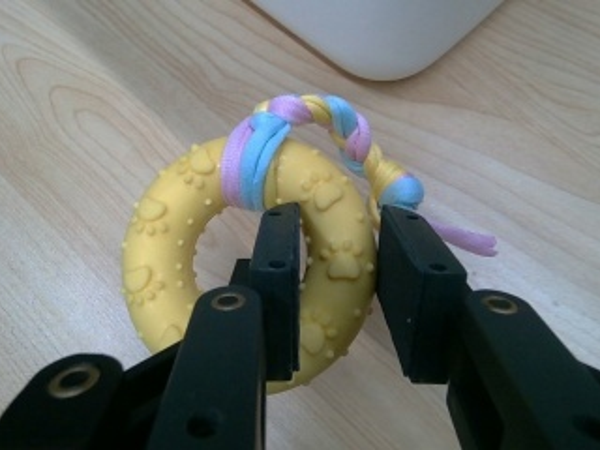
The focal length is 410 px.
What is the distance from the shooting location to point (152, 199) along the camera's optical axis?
109 mm

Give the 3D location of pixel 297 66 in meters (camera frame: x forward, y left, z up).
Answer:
(0.205, 0.001, 0.080)

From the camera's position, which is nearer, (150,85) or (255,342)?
(255,342)

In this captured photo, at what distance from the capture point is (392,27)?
0.158m

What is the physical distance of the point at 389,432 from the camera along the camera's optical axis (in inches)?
5.87

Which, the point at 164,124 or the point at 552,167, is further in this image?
the point at 164,124

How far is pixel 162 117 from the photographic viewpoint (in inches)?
7.89

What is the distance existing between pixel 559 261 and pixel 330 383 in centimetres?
10.6

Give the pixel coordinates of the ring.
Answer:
[239,254]

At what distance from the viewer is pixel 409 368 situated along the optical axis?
8.0 centimetres

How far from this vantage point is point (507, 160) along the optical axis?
0.593ft

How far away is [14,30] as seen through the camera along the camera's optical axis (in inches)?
8.90

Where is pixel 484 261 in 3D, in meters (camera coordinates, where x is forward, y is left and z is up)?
(0.167, -0.076, -0.015)

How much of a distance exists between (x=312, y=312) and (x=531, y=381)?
2.04 inches

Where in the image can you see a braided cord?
[342, 115]

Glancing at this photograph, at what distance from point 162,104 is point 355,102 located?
0.095 meters

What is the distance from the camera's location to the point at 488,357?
0.061 meters

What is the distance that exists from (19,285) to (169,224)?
0.115m

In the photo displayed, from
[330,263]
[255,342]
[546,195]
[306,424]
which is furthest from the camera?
[546,195]
